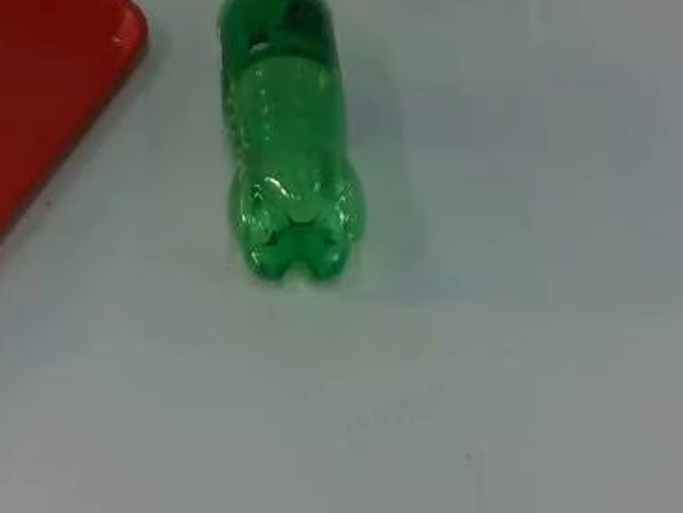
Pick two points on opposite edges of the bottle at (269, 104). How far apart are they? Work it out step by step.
True size ≈ 5.5 cm
Edges: (224, 108), (342, 98)
Size in pixels = √((342 − 224)² + (108 − 98)²) = 118 px
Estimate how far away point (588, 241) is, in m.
0.522
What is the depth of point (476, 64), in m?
0.611
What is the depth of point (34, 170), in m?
0.558
